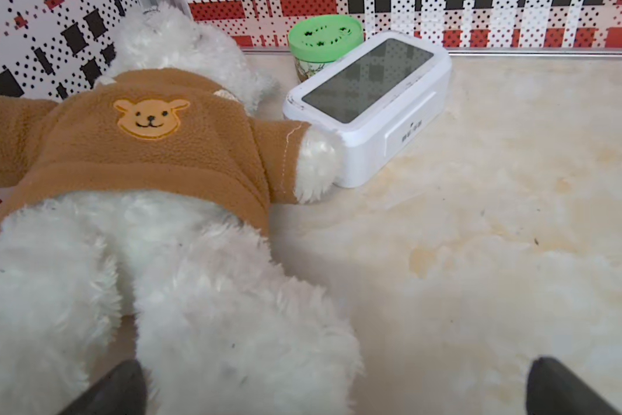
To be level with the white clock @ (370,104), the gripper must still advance 21.2 cm.
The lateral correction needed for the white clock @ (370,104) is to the right.
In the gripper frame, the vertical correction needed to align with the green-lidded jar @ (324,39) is 1.4 cm up.
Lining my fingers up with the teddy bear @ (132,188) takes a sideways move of 9.9 cm to the left.
